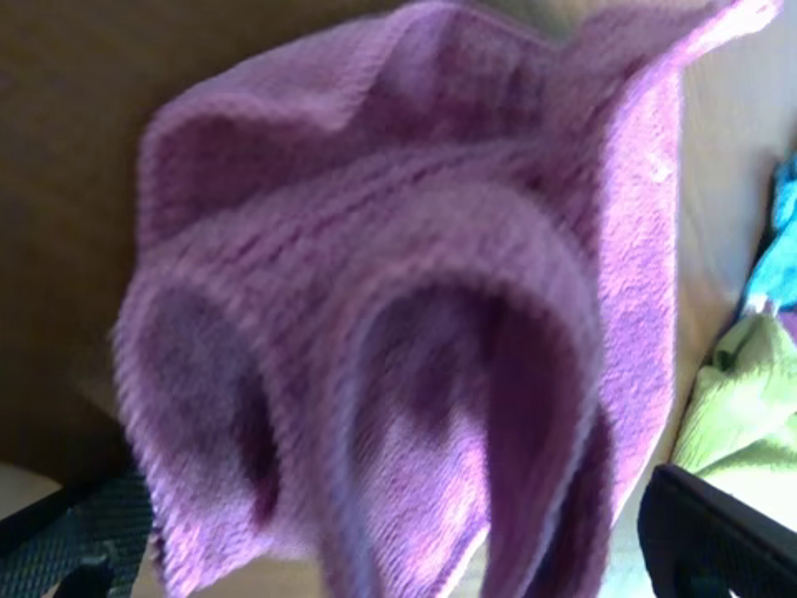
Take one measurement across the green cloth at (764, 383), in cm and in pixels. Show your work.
Real size ~ 13.6 cm
Endpoints: (733, 482), (783, 327)
Size in pixels = sqrt((783 - 733)**2 + (482 - 327)**2) = 163 px
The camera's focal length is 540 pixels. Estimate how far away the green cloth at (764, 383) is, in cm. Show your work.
Depth = focal length * real size / size in pixels = 540 * 13.6 / 163 = 45.1 cm
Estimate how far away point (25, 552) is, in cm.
6.6
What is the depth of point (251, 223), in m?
0.08
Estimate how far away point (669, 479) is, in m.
0.09
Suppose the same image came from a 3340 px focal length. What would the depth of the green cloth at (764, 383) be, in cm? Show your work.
Depth = focal length * real size / size in pixels = 3340 * 13.6 / 163 = 278.7 cm
